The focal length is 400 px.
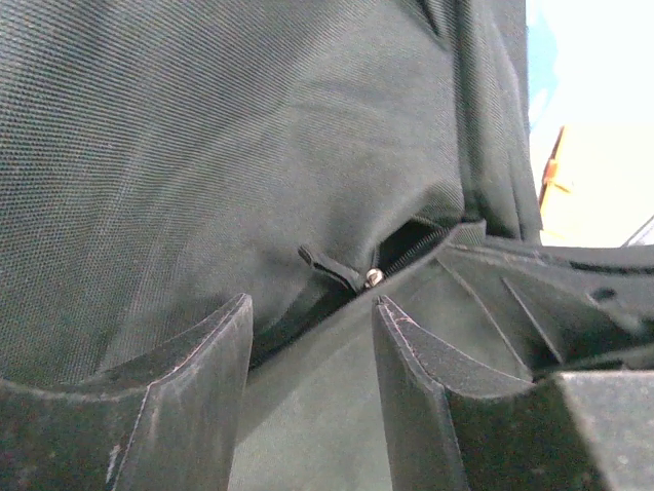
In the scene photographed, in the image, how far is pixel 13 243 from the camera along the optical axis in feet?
0.346

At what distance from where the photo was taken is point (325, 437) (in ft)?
0.745

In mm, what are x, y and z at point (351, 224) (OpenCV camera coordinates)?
(11, -9, 178)

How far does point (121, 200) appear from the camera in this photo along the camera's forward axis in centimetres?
12.9

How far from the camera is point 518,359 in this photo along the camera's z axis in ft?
0.686

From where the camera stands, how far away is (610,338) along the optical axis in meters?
0.166

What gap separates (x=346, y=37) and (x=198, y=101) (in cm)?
6.7

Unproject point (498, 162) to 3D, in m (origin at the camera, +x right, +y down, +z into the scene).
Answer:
(0.090, -0.043, 0.209)

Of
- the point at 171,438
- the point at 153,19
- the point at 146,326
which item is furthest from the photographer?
the point at 146,326

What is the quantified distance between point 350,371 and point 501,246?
10.5cm

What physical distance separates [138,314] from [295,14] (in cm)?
12.3

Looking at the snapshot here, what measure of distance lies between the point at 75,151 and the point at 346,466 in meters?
0.223

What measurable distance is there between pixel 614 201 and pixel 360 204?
1.387 feet

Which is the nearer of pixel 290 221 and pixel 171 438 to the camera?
pixel 171 438

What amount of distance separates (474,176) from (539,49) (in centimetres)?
13.7

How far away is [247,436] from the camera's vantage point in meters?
0.196

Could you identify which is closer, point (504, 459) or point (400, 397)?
point (504, 459)

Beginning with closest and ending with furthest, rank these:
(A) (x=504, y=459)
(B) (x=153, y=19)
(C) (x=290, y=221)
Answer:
1. (A) (x=504, y=459)
2. (B) (x=153, y=19)
3. (C) (x=290, y=221)

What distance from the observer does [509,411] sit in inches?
1.65

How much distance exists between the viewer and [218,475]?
100mm

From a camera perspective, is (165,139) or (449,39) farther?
(449,39)

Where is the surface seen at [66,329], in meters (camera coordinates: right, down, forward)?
(-0.084, 0.027, 0.129)

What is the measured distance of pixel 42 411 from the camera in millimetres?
44
